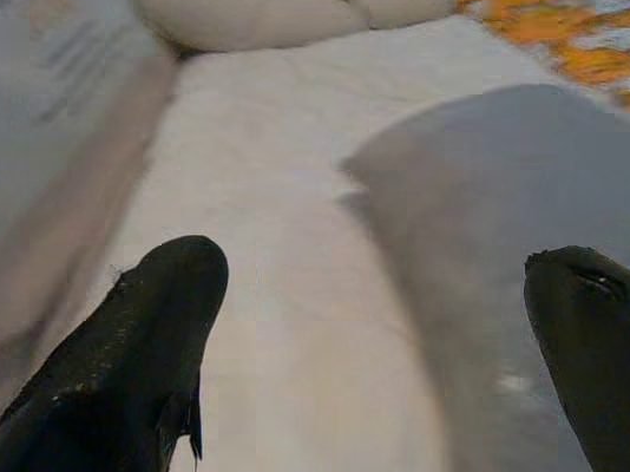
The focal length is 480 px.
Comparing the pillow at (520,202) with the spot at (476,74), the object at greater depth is the spot at (476,74).
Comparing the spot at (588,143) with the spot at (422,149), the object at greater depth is the spot at (422,149).
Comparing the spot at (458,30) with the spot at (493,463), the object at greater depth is the spot at (458,30).
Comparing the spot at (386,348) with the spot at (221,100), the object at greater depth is the spot at (221,100).
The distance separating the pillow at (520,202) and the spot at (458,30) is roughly eighty-six centimetres.
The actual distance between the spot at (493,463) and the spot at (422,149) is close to twenty-five centimetres.
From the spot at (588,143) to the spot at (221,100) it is sixty-six centimetres.
